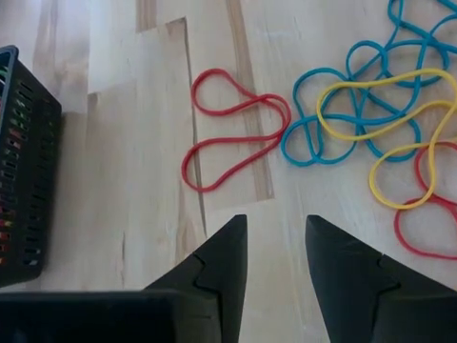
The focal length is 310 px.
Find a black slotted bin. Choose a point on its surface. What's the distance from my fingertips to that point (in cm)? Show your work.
Where the fingertips would meet: pixel (277, 228), depth ≈ 11.0 cm
Black slotted bin: pixel (21, 171), depth ≈ 19.0 cm
Ahead = object depth - fingertip depth = 19.0 - 11.0 = 8.0 cm
Right of the fingertips ≈ -15.2 cm
Down from the fingertips ≈ -2.1 cm
Straight-line distance = √(ahead² + right² + down²) = √(8.0² + (-15.2)² + (-2.1)²) = 17.3 cm
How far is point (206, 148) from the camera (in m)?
0.198
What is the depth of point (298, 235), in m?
0.167
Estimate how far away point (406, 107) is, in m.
0.171
